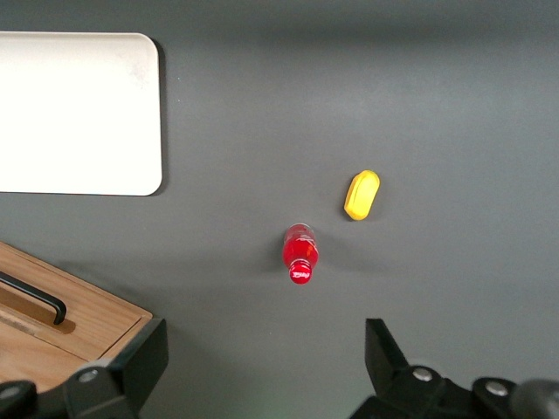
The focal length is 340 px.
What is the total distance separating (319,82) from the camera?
56.1cm

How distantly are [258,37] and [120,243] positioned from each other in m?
0.434

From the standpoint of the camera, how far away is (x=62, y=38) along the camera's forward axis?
0.557 m

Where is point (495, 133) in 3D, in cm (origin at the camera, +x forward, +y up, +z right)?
(56.8, 13.0, 36.2)

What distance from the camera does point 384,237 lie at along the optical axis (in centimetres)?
60.0

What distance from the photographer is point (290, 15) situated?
0.546m

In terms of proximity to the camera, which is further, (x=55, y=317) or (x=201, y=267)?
(x=201, y=267)

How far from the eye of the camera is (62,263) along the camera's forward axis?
61.8 centimetres

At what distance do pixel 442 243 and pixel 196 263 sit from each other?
0.445 m

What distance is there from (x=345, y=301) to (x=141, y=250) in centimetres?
38.4

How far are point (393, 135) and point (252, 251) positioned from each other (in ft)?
1.042

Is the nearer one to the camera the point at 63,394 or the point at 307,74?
the point at 63,394

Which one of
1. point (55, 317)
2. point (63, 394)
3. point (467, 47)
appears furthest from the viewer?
point (467, 47)

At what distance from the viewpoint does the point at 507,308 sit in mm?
617

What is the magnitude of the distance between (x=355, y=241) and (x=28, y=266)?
579 millimetres

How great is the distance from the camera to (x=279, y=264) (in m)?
0.611

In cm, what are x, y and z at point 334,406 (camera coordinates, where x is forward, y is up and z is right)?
(65.5, -38.6, 10.1)

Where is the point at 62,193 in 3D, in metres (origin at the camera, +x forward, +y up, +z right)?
(0.598, 0.030, -0.396)

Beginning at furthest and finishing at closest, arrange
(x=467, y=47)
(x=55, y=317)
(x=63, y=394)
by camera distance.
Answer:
(x=467, y=47), (x=55, y=317), (x=63, y=394)

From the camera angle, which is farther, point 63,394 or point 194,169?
point 194,169

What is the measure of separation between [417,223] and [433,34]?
31.6cm

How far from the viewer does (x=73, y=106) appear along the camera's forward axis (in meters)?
0.573

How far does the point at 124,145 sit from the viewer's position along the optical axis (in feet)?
1.906
